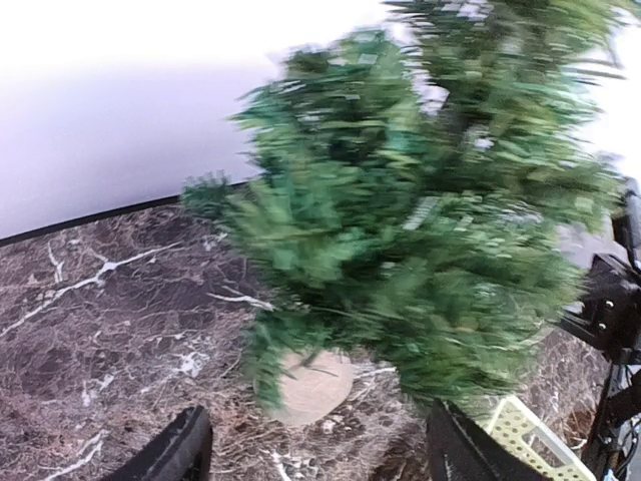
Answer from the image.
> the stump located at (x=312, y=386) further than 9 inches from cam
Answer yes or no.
yes
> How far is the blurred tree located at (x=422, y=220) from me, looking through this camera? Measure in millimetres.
Its depth is about 131 millimetres.
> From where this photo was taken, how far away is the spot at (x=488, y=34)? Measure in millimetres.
Around 103 millimetres.
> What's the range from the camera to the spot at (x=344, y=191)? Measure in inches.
It's roughly 5.2 inches from the lens.
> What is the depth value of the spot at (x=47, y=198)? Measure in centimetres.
Its depth is about 36.8 centimetres.
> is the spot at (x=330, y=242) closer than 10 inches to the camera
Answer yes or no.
yes
